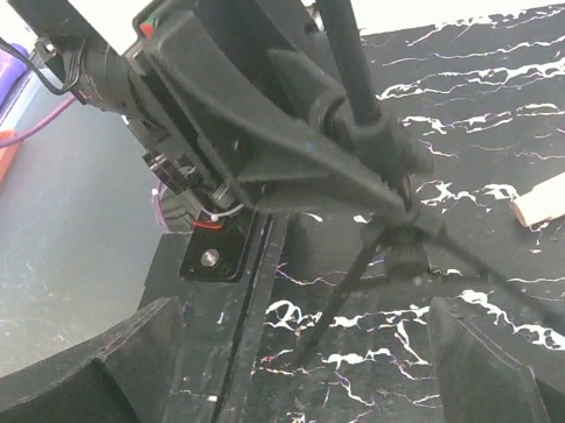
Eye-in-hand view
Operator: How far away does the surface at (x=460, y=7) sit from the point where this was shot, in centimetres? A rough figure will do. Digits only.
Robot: 60
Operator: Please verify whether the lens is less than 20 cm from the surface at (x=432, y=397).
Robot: no
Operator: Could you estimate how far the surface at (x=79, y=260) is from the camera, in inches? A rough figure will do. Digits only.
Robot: 24
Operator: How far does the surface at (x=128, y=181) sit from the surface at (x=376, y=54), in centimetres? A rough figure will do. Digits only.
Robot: 34
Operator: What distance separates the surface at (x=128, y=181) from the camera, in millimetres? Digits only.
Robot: 656
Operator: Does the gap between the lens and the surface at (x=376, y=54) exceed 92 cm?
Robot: no
